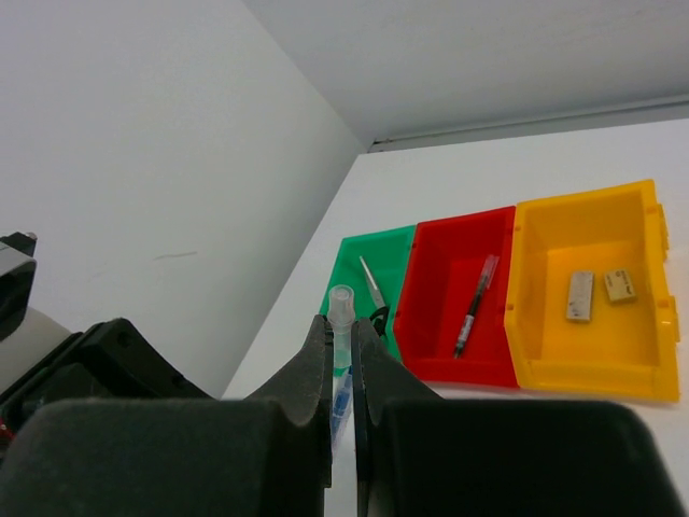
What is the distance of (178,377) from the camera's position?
20.7 centimetres

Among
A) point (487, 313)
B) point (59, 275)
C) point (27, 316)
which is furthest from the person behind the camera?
point (59, 275)

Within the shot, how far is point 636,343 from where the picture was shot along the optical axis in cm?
37.2

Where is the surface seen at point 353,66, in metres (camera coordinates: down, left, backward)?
(-0.353, -0.007, -0.762)

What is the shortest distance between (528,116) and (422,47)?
19.8 cm

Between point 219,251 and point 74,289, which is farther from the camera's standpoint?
point 219,251

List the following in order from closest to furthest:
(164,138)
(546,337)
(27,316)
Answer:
(27,316)
(546,337)
(164,138)

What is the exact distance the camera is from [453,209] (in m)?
0.61

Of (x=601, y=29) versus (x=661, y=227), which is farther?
(x=601, y=29)

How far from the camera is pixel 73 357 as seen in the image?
180 millimetres

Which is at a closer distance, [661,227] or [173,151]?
[661,227]

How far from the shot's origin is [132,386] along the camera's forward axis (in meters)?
0.19

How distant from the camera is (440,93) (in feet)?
2.35

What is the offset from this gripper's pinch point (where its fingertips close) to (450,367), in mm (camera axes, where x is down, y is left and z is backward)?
(85, -104, -280)

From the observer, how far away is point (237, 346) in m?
0.82

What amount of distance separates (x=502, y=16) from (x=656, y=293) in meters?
0.41

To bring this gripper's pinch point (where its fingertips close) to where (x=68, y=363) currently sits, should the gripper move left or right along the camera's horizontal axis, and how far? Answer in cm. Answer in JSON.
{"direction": "left", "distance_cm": 11.7}

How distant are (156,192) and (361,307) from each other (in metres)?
0.39

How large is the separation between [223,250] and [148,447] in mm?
781

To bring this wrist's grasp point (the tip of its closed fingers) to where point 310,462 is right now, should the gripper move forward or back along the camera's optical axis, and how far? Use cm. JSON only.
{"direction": "back", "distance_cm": 9.7}

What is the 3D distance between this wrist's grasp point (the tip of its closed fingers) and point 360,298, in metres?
0.45

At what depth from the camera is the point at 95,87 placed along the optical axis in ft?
2.02

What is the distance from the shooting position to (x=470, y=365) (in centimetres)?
41.3

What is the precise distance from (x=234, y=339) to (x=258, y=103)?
451 millimetres

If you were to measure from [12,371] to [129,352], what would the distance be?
43mm

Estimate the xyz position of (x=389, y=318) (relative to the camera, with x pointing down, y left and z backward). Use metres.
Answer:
(0.063, -0.043, -0.467)

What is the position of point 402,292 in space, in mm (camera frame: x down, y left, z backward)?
(35, -58, -473)
